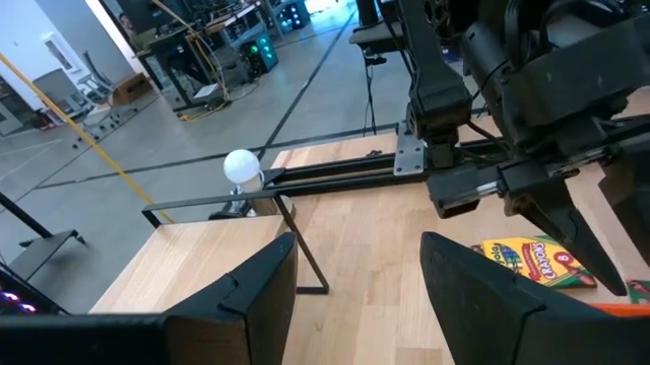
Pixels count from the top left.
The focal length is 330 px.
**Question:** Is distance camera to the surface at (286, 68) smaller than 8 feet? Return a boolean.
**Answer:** False

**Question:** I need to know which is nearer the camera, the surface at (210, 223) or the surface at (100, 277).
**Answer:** Going with the surface at (210, 223).

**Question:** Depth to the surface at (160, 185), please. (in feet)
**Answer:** Roughly 9.9 feet from the viewpoint.

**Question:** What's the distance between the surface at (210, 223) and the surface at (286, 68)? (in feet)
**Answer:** Around 15.2 feet.

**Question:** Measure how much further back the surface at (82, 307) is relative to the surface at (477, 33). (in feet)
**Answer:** By about 5.7 feet.

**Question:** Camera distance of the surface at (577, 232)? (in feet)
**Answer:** Estimated at 0.6 feet.

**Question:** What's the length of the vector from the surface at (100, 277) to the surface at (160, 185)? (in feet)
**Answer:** 3.5 feet

